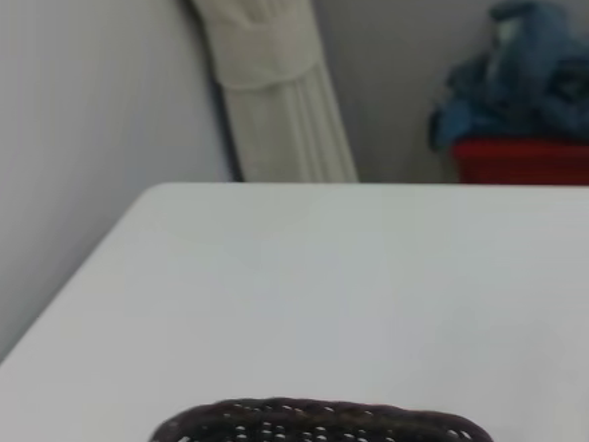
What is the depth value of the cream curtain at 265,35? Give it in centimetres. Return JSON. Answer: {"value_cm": 109.9}
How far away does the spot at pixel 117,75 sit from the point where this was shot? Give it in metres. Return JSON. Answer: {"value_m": 0.981}
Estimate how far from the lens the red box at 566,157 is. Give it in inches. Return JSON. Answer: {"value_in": 46.2}
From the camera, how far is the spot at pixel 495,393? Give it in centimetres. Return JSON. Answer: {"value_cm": 63.6}
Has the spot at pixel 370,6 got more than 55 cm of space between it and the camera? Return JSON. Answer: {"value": true}
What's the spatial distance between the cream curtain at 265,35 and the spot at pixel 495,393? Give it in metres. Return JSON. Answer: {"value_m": 0.632}
